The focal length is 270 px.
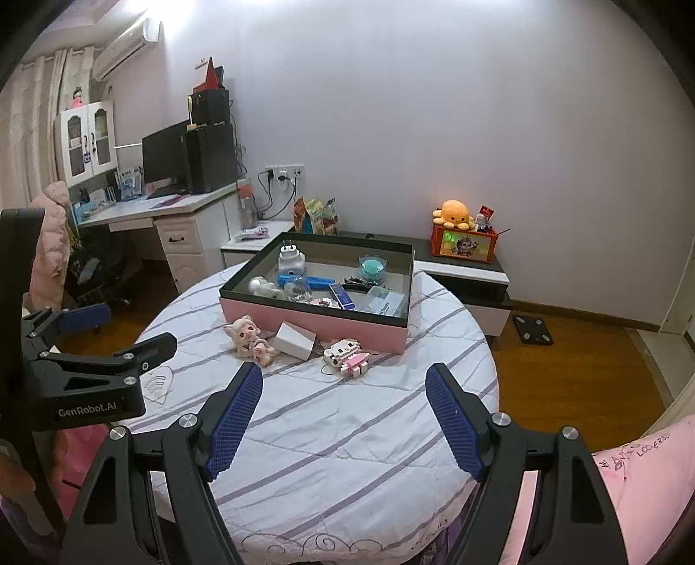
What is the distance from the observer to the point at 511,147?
3.390 feet

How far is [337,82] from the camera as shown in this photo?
1.052 metres

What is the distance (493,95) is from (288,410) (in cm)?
155.1

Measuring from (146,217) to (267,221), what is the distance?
0.743m

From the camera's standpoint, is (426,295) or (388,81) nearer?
(426,295)

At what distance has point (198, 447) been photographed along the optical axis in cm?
6.6

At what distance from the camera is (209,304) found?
43.8 cm

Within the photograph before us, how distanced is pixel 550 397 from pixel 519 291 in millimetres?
751

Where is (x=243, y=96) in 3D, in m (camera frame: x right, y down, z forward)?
(-0.574, -1.173, 1.154)

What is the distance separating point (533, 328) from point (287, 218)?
167.2 centimetres

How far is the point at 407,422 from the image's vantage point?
26.1 cm

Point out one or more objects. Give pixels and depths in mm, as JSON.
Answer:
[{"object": "doll", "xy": [249, 335], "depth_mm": 327}, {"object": "black floor scale", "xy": [532, 329], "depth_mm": 1346}, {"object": "red box", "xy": [463, 245], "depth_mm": 1210}]

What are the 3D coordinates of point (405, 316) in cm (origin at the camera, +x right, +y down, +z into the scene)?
(8.1, 2.3, 33.5)

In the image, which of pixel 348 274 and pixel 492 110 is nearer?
pixel 348 274

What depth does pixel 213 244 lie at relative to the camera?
1.257 meters

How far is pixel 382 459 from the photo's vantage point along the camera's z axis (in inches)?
8.91

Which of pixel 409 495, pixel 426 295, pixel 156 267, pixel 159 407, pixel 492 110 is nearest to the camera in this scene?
pixel 409 495

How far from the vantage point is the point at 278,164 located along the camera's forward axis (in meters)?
1.378
